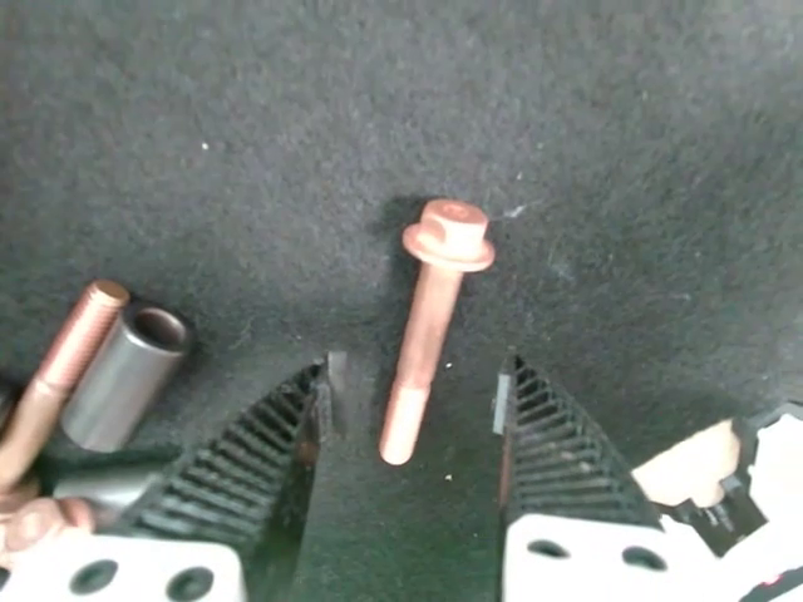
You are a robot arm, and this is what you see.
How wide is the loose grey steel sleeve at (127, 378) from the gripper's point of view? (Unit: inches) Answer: Best guess: 0.7 in.
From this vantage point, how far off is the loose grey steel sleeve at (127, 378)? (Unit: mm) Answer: I'd estimate 137 mm.
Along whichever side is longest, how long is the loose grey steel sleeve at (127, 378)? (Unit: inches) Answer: Roughly 1.6 in at its longest.
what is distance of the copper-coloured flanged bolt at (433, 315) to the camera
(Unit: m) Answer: That's 0.138 m.
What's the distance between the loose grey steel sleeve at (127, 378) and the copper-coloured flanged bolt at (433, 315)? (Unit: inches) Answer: About 3.0 in.
